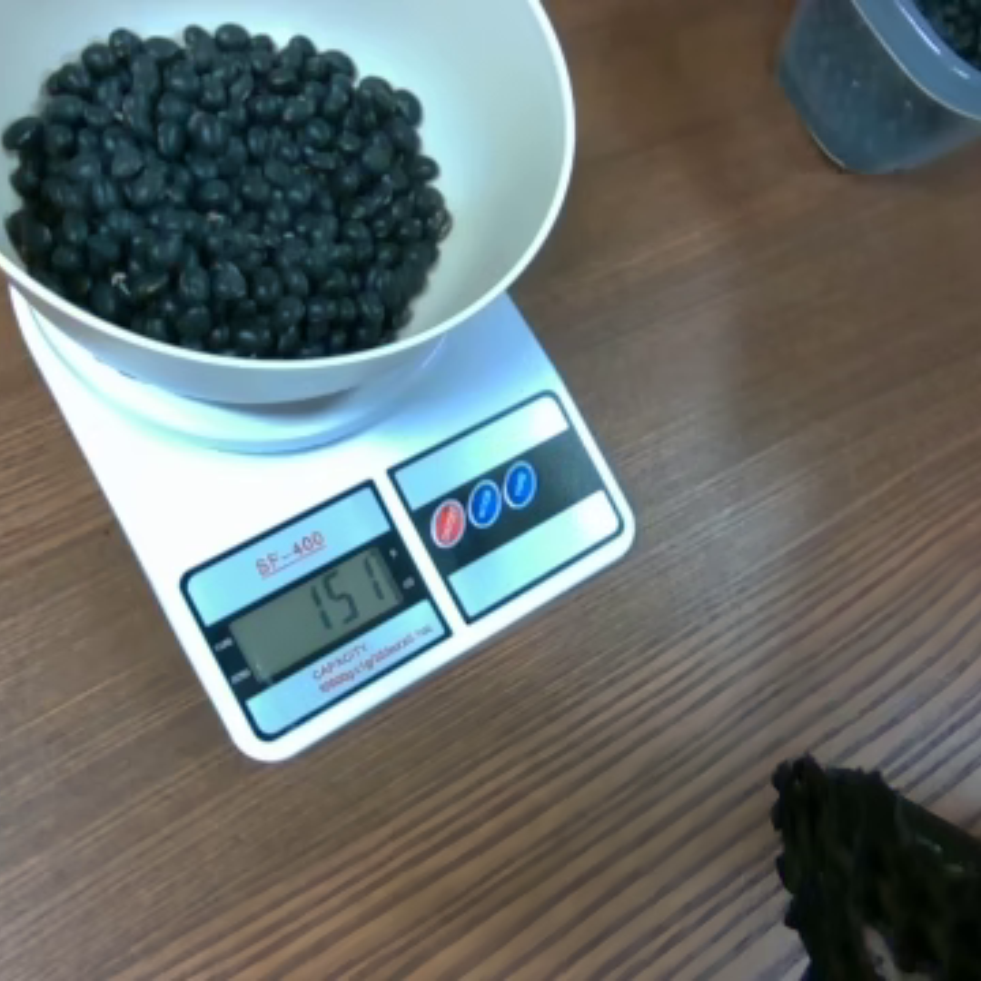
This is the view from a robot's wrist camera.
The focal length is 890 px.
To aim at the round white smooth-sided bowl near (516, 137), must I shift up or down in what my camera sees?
Up.
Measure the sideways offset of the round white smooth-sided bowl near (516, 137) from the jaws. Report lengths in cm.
3.5 cm to the right.
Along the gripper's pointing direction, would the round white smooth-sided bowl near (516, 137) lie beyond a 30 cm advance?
No.
